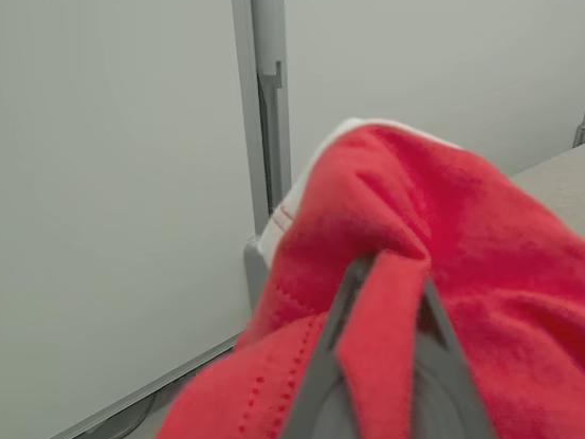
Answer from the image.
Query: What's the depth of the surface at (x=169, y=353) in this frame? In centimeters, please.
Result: 80.6 centimeters
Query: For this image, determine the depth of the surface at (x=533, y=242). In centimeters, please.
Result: 8.7 centimeters
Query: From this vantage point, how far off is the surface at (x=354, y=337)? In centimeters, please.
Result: 7.7 centimeters
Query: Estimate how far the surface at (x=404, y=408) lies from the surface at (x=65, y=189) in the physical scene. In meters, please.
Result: 0.619 meters
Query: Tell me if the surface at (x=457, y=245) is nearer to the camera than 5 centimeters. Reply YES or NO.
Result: NO
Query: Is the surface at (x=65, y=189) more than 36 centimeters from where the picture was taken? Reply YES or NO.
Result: YES
